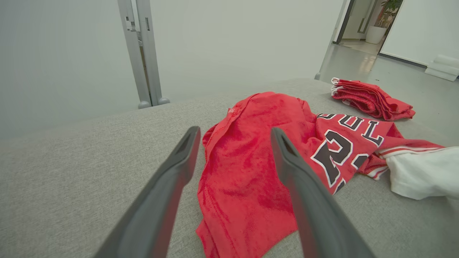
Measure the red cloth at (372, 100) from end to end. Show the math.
Real size ≈ 19.0 cm
Edges: (337, 83), (410, 118)
Apparent size = √((410 - 337)² + (118 - 83)²) = 81 px
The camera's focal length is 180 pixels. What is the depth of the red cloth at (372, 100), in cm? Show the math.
Depth = focal length × real size / apparent size = 180 × 19.0 / 81 = 42.2 cm
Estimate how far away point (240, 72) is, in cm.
79.1
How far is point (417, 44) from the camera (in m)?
2.63
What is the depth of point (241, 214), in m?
0.17
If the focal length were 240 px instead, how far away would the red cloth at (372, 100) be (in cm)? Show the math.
Depth = focal length × real size / apparent size = 240 × 19.0 / 81 = 56.3 cm
